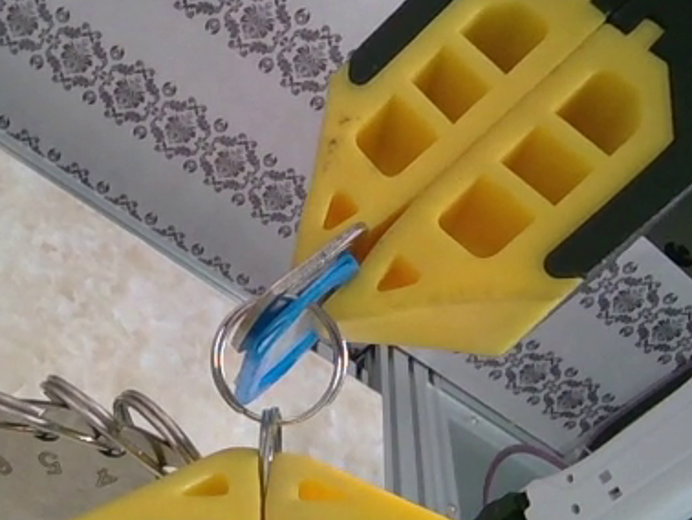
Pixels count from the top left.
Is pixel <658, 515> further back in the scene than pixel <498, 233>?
yes
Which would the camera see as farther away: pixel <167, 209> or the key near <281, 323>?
pixel <167, 209>
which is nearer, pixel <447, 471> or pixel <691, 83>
pixel <691, 83>
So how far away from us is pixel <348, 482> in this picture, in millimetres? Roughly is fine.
roughly 84 mm
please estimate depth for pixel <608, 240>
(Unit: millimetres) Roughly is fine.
roughly 108 mm
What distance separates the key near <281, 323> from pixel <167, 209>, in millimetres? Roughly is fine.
roughly 662 mm
